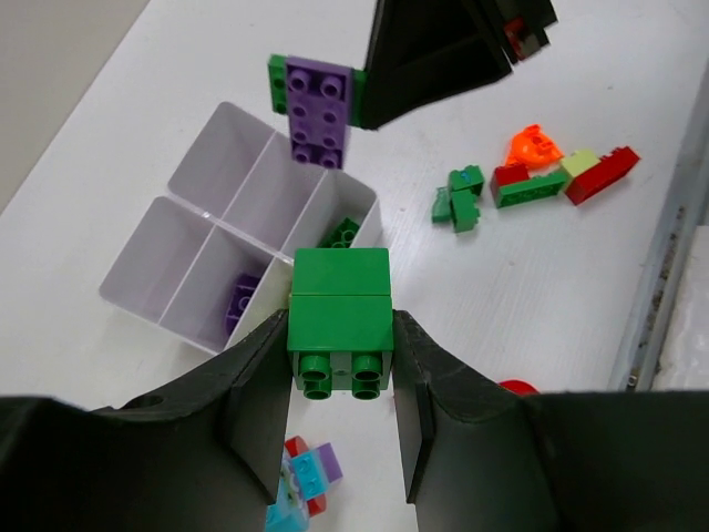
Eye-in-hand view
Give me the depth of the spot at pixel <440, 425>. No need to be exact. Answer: About 0.06 m.
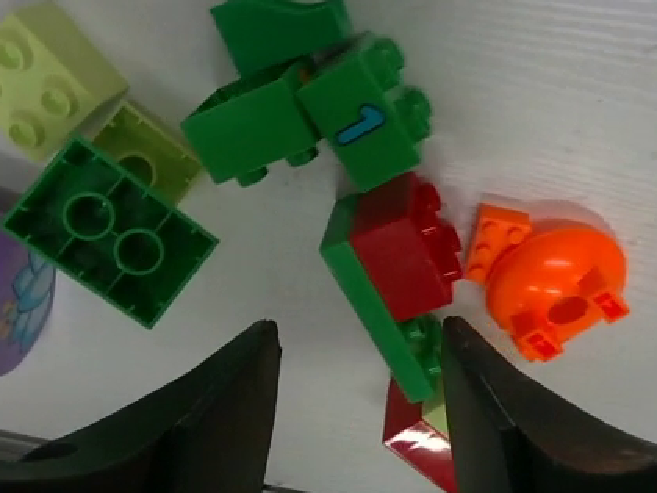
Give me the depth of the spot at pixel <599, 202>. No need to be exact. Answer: About 0.19 m.
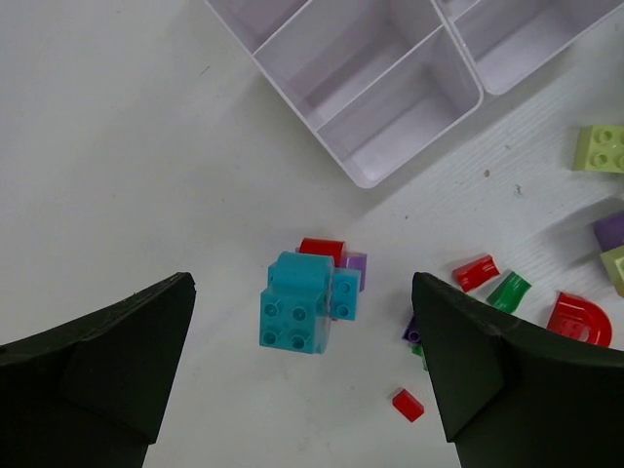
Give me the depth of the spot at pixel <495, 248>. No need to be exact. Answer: About 0.31 m.
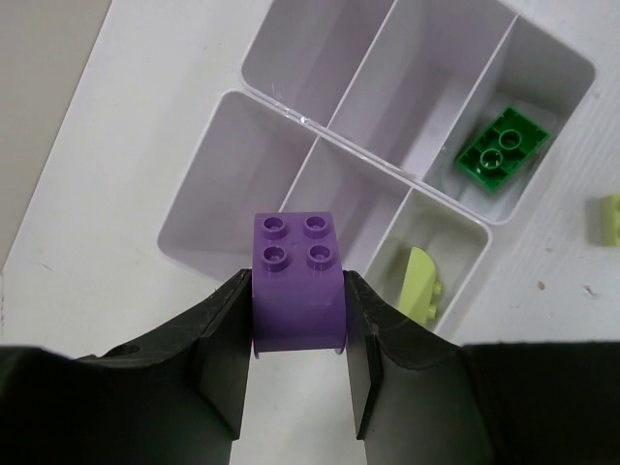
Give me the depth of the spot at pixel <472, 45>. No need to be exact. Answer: About 0.22 m.
